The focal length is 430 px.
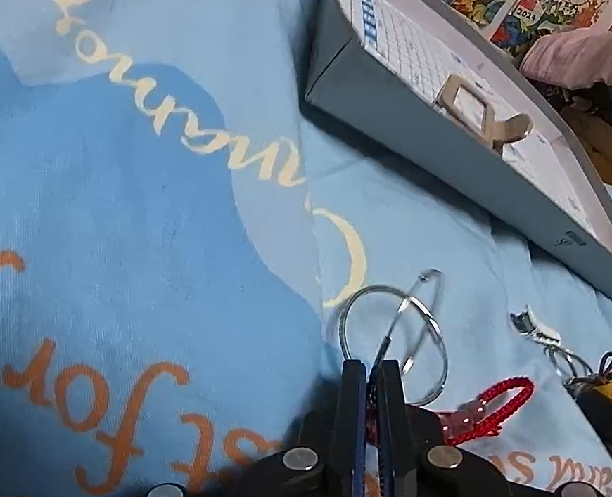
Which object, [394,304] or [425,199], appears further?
[425,199]

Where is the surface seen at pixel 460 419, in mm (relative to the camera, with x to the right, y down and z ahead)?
(46, 53, 119)

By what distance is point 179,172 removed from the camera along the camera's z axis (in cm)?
10.9

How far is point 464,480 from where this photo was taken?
6.2 cm

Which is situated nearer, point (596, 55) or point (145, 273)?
point (145, 273)

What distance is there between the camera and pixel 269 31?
0.18 m

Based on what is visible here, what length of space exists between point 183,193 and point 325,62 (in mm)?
97

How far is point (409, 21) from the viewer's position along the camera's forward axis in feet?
1.07

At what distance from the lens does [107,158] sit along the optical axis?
94 mm

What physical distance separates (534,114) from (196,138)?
1.408 feet

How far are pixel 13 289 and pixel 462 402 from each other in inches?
5.08

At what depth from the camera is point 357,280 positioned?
136 mm

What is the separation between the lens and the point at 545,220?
21.4 centimetres

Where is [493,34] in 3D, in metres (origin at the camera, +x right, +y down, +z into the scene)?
(0.479, -0.581, 0.979)

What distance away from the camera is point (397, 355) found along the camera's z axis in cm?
12.9

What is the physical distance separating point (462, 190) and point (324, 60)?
93 millimetres

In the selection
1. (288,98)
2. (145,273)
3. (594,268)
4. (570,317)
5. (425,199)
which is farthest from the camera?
(594,268)

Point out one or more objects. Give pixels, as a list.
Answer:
- red cord bracelet [492, 403]
